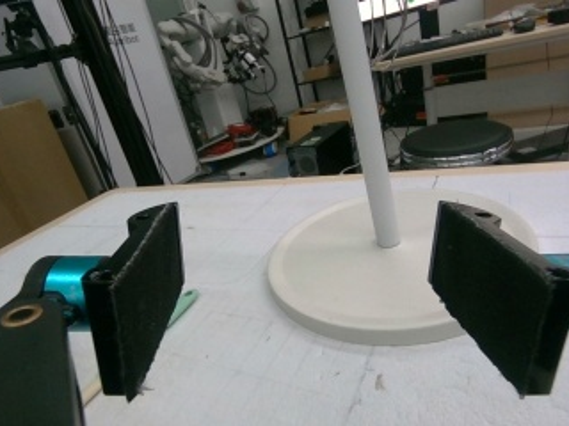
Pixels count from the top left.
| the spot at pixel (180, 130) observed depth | 2670 mm. |
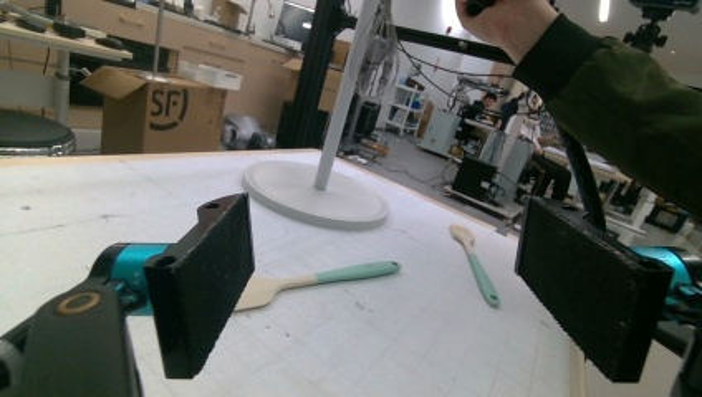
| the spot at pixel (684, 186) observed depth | 321 mm. |
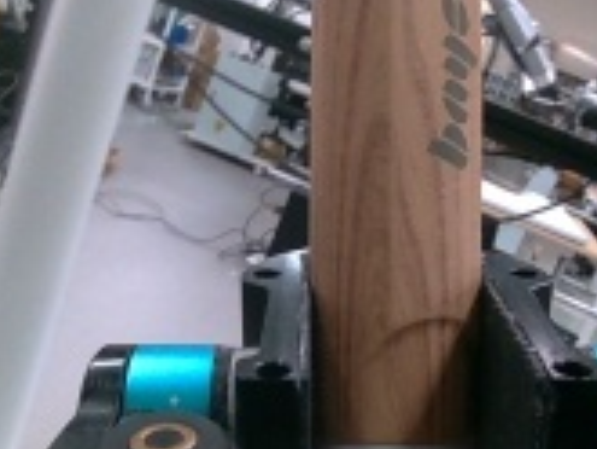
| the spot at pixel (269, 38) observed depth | 963 mm. |
